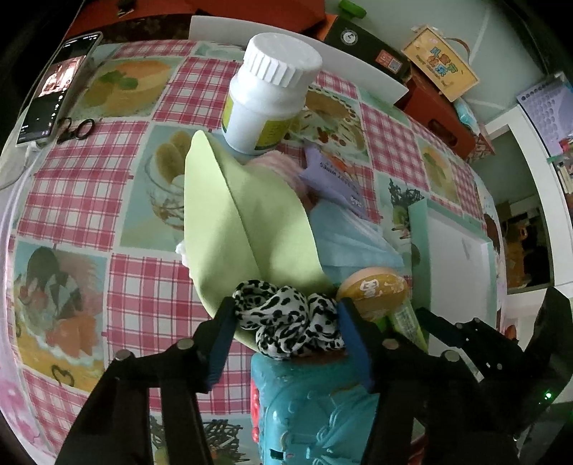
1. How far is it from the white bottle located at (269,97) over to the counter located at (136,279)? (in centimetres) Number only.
15.2
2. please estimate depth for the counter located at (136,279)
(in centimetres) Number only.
12.9
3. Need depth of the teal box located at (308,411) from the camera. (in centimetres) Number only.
7.3
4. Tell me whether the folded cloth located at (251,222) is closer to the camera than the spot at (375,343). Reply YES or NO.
NO.
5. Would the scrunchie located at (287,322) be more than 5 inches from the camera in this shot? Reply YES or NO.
NO.
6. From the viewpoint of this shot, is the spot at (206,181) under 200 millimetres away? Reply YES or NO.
YES.
